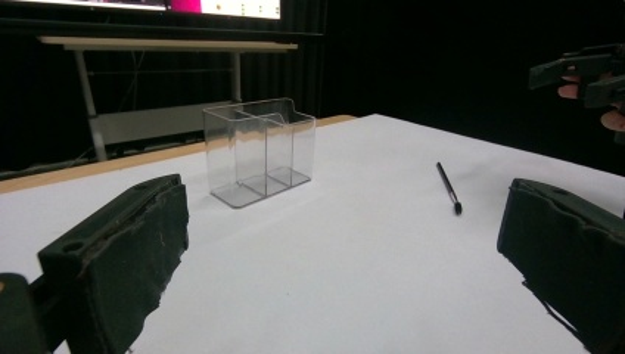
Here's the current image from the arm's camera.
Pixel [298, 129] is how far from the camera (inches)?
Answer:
15.2
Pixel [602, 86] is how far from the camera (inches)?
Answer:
11.8
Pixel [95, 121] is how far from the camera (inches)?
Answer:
58.2
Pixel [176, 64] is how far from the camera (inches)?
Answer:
75.5
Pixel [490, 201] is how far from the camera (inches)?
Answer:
16.4
